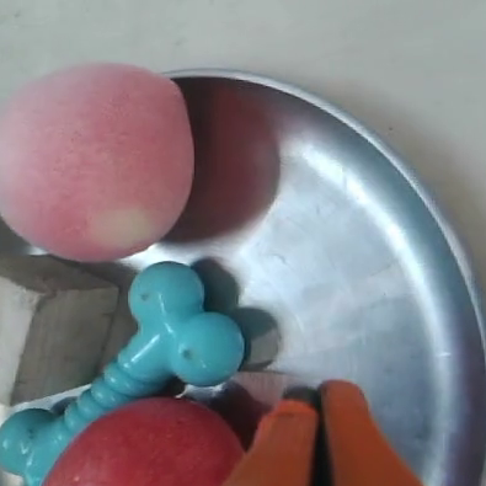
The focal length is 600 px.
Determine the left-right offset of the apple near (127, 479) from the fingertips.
Left by 0.065 meters.
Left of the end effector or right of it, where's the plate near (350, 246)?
Right.
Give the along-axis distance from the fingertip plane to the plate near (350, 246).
0.128 meters.
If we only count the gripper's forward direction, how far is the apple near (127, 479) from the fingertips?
0.068 meters.
